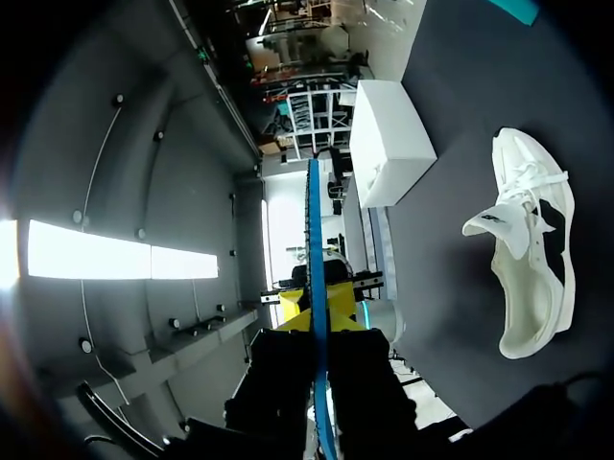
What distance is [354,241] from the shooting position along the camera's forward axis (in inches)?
76.71

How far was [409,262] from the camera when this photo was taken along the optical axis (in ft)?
2.237

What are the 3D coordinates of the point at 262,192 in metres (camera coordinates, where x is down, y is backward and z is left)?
(-1.150, -5.042, 1.546)

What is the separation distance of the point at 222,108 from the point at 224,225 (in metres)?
2.627

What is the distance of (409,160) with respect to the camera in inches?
16.50

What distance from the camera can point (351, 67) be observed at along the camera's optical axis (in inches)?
97.82

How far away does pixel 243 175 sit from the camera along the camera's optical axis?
503.4 cm

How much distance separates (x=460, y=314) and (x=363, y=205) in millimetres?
511

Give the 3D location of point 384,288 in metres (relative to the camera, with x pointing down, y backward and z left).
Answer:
(0.302, -1.082, -0.358)

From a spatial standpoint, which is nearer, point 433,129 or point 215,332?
point 433,129

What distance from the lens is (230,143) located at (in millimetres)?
3807

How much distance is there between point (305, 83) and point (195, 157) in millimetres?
2436

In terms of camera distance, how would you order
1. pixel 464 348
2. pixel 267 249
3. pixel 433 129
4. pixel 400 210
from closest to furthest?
1. pixel 464 348
2. pixel 433 129
3. pixel 400 210
4. pixel 267 249

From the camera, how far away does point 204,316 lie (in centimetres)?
308.8

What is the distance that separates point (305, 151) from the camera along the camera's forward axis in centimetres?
491.1

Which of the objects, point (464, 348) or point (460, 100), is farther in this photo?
point (464, 348)

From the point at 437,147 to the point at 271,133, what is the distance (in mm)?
3912
